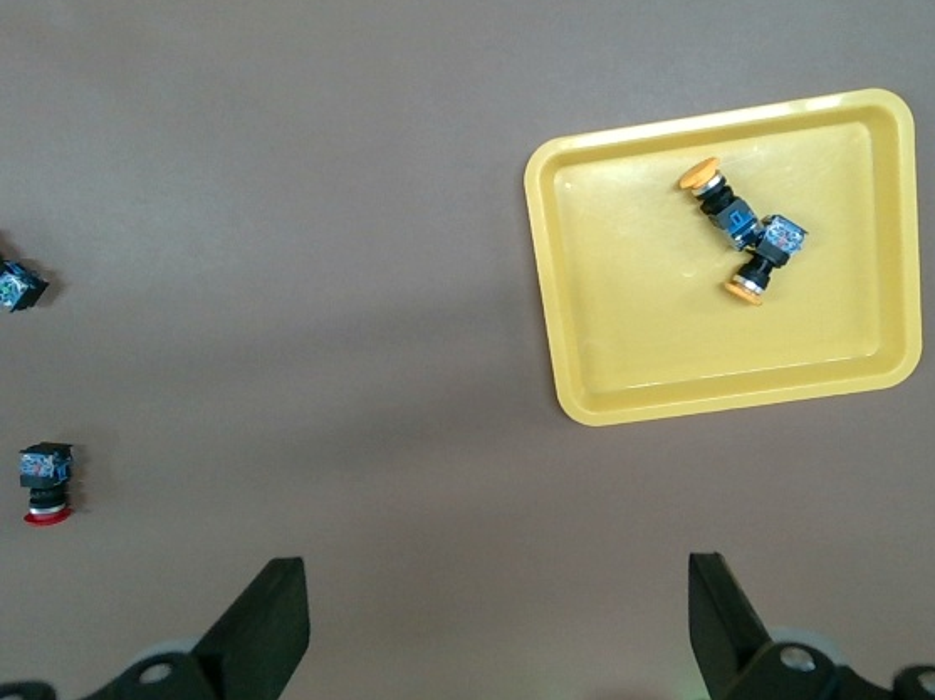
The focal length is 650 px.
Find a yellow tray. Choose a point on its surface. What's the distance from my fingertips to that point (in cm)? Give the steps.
Where the fingertips would meet: pixel (498, 566), depth ≈ 16.4 cm
Yellow tray: pixel (650, 343), depth ≈ 61.8 cm
Ahead = object depth - fingertip depth = 61.8 - 16.4 = 45.4 cm
Right of the fingertips ≈ 11.5 cm
Down from the fingertips ≈ -4.7 cm
Total distance = sqrt(ahead^2 + right^2 + down^2) = sqrt(45.4^2 + 11.5^2 + (-4.7)^2) = 47.1 cm
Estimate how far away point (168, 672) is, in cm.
10.4
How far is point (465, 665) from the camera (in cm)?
70.2
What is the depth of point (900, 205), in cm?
56.4
